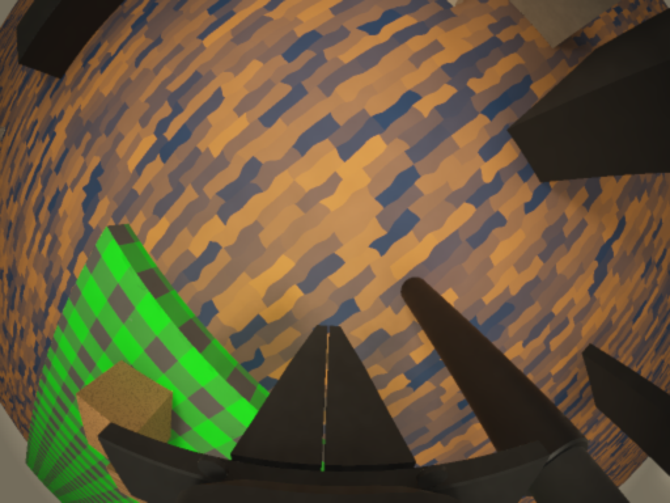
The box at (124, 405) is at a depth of 5.2 inches.
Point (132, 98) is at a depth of 30.8 inches.
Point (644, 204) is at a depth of 29.8 inches.
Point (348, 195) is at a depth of 32.2 inches.
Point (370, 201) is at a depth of 32.2 inches.
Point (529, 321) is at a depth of 33.7 inches.
